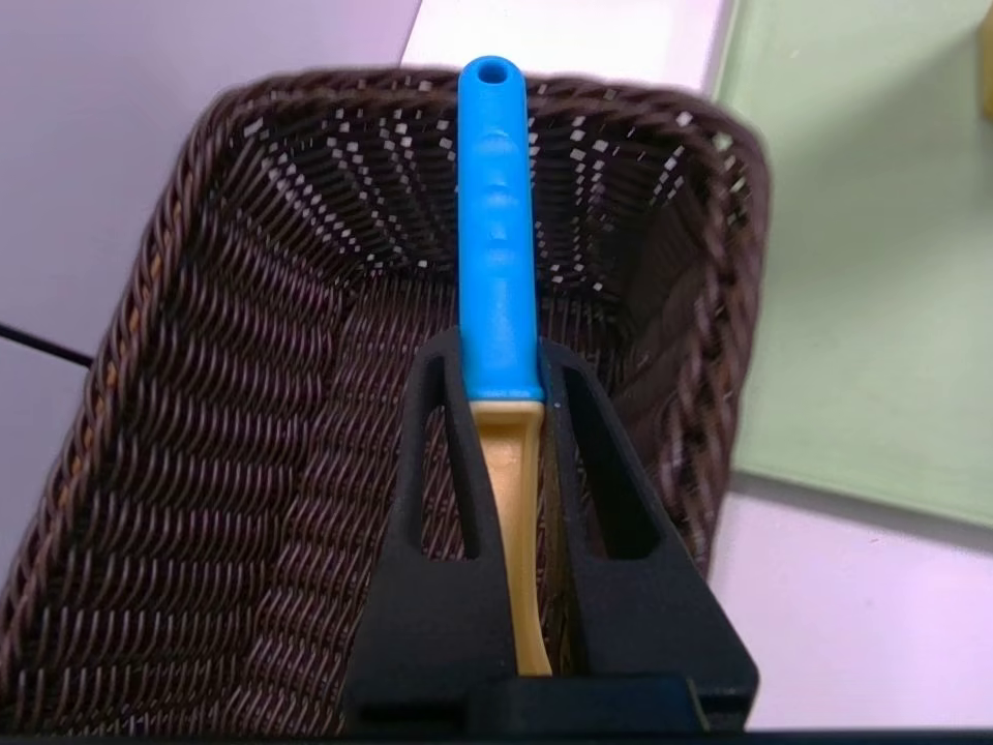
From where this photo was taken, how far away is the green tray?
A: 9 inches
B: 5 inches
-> A: 9 inches
